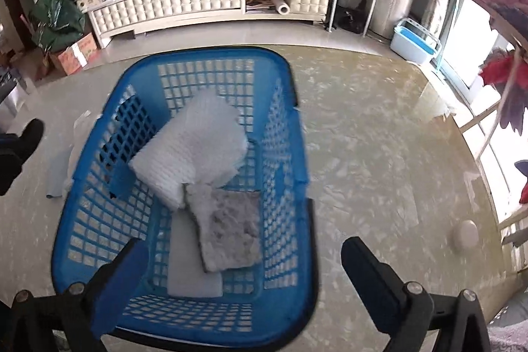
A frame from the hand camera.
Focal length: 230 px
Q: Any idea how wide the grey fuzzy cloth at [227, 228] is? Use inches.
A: 2.7 inches
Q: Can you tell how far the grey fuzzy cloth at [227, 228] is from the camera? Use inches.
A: 9.7 inches
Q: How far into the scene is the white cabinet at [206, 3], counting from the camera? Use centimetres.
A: 124.4 centimetres
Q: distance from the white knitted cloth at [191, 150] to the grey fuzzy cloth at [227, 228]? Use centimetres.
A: 9.6 centimetres
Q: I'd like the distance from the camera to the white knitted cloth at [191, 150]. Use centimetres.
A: 25.0 centimetres
